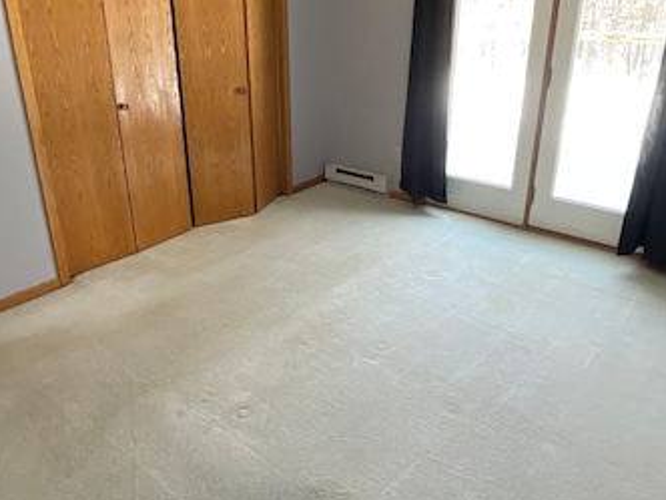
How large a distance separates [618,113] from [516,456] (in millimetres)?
2063

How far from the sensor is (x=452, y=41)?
133 inches

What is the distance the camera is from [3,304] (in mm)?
2564

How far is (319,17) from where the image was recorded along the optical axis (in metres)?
3.82

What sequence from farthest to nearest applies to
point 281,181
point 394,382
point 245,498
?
point 281,181 > point 394,382 > point 245,498

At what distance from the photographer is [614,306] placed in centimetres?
276

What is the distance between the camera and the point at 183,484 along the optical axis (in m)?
1.74

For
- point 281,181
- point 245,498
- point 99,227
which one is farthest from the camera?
point 281,181

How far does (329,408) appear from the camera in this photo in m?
2.07

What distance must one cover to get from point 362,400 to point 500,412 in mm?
509

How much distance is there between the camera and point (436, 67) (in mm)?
3433

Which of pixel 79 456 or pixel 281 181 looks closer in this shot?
pixel 79 456

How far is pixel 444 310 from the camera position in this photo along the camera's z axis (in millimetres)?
2690

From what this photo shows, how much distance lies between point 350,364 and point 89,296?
146 cm

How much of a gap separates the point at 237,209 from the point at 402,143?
1308 mm

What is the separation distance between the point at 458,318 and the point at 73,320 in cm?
188

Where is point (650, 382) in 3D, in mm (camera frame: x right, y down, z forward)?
(1231, 497, 2274)

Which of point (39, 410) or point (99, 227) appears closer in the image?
point (39, 410)

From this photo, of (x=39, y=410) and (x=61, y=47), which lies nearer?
(x=39, y=410)

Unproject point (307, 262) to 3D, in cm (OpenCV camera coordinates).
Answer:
(-17, 5, 312)

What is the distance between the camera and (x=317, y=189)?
4.25 metres

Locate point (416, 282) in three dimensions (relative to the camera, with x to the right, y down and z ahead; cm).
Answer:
(43, 15, 293)

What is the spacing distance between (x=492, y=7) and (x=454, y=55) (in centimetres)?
37
